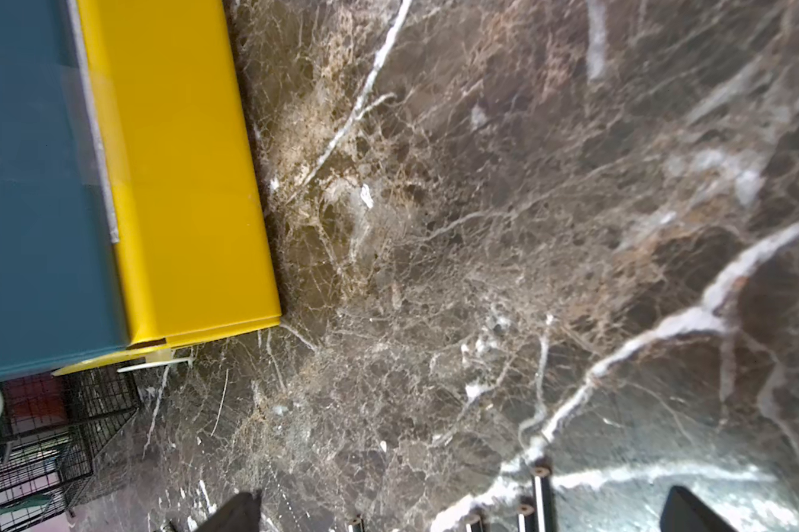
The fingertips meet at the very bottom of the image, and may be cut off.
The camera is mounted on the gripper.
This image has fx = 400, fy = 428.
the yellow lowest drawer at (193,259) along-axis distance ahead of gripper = 12.0 cm.
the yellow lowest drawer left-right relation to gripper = Left.
